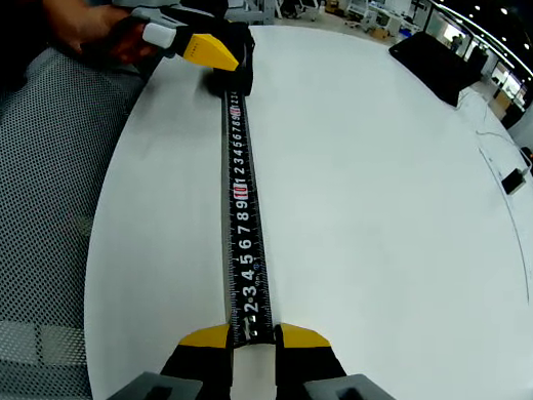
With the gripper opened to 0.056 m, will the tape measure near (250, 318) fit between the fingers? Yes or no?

Yes

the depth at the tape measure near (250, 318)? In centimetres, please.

10.7 cm from the camera.

